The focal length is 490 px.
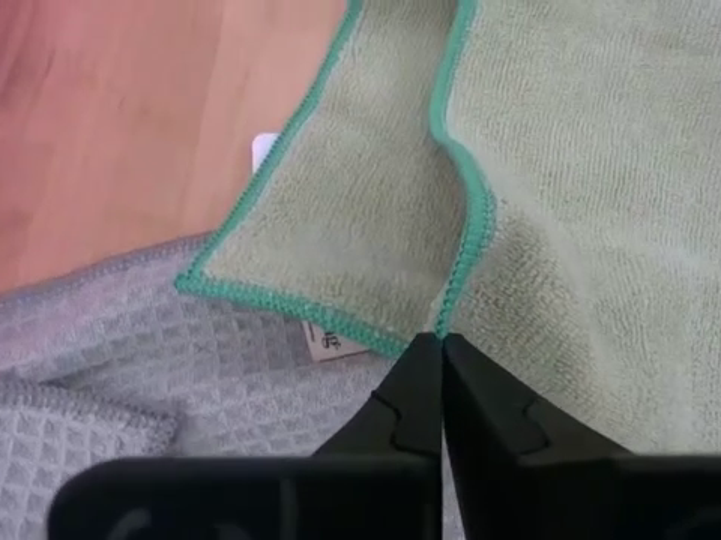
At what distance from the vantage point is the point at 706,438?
0.477ft

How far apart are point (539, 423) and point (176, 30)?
194mm

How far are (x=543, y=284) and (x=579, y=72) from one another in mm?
95

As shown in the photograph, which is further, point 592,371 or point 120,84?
point 120,84

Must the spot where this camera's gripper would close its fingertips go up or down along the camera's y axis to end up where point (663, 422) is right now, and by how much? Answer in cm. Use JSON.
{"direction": "down", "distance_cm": 2.8}

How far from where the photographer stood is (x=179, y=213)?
0.172 meters

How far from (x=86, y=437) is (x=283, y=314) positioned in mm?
64

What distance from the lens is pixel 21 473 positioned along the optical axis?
13.7cm

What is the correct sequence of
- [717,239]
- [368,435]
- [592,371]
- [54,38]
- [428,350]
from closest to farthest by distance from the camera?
[368,435]
[428,350]
[592,371]
[717,239]
[54,38]

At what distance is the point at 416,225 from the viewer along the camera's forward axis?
6.54 inches

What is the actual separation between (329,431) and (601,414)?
8.3 cm

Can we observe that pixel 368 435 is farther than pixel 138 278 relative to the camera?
No

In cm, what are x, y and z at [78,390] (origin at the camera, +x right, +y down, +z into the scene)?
(-8.3, 3.6, 14.9)

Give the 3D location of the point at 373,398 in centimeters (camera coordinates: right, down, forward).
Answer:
(0.2, 2.0, 7.5)

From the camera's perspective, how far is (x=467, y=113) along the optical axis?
176 mm

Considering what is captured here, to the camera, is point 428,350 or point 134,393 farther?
point 134,393

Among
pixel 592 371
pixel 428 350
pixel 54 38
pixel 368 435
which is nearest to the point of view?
pixel 368 435

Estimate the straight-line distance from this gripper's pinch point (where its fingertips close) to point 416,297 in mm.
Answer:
43

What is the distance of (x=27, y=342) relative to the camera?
0.500 ft

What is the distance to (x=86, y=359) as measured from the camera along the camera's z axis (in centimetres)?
15.2

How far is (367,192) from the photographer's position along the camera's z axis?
0.171 meters

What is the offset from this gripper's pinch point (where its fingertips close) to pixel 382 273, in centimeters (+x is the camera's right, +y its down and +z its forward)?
(-1.1, -1.9, 4.7)

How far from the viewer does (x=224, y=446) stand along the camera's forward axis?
0.145 metres

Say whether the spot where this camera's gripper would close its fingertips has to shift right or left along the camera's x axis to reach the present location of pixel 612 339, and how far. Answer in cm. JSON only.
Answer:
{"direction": "right", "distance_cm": 6.4}

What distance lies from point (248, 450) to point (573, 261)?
0.118 metres

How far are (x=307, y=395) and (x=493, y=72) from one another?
0.447 feet

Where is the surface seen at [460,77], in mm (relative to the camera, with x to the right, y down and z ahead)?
(38, -73, 181)
